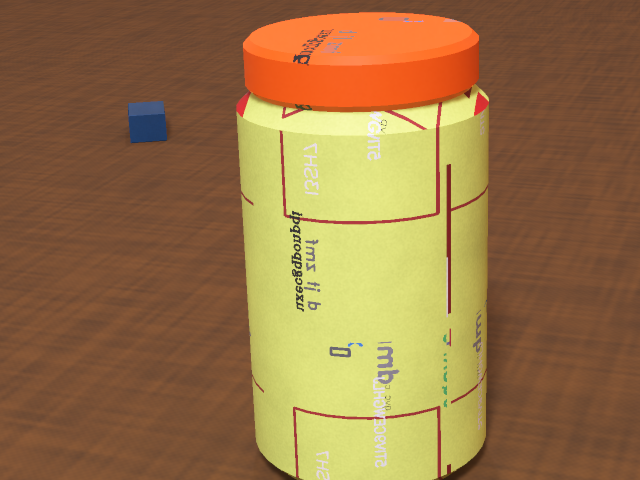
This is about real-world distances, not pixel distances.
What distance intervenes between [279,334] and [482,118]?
84 mm

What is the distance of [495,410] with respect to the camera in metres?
0.43

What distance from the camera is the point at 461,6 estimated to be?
114.3 centimetres

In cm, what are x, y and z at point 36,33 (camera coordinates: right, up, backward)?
(-23.9, 17.4, -109.4)

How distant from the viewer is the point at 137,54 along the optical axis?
1.00 metres

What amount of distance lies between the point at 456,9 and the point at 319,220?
81.3 centimetres

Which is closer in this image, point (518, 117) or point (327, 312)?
point (327, 312)

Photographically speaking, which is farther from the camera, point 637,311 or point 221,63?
point 221,63

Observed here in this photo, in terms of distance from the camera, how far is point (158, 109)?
2.503 ft

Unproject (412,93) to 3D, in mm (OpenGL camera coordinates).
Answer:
(24, 38, -340)

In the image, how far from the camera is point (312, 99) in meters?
0.34

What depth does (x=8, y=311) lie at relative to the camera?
0.53 meters

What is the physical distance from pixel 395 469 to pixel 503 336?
0.12m

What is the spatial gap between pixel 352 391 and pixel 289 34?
0.10 m

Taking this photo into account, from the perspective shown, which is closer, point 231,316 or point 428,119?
point 428,119

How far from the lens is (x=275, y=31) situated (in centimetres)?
37.2

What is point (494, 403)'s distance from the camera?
0.43 m
